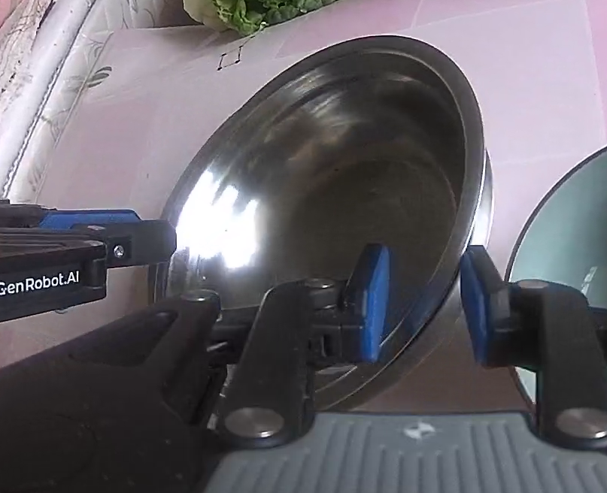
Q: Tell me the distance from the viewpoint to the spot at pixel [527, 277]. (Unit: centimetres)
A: 16.5 centimetres.
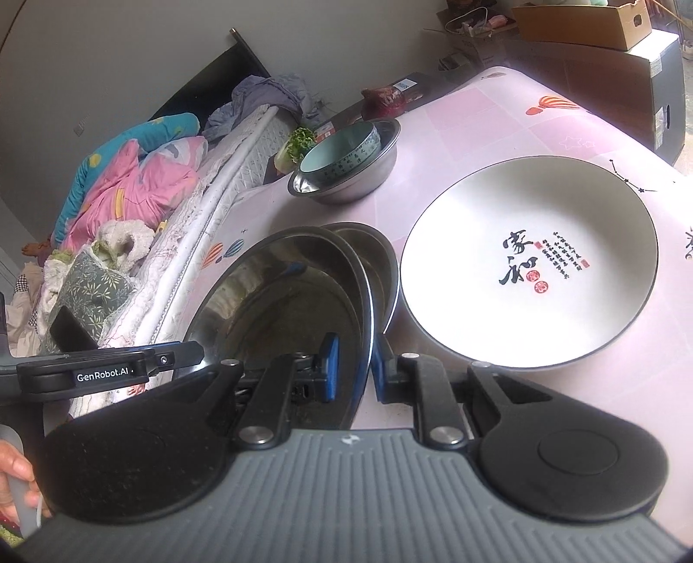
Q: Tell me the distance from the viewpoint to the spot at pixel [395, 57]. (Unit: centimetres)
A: 158.9 centimetres.
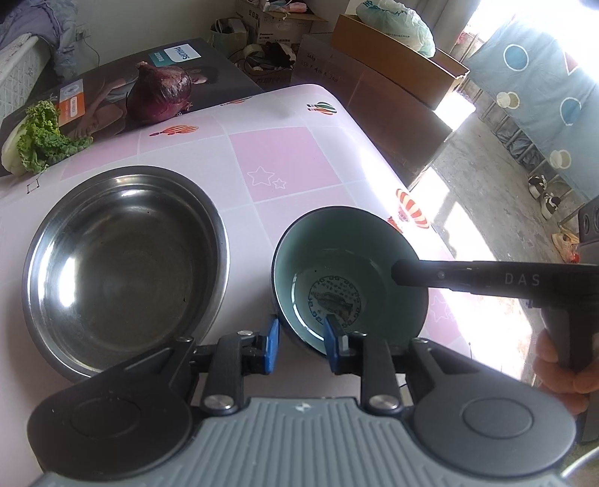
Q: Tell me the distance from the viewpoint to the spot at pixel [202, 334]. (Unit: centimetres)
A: 15.4 centimetres.
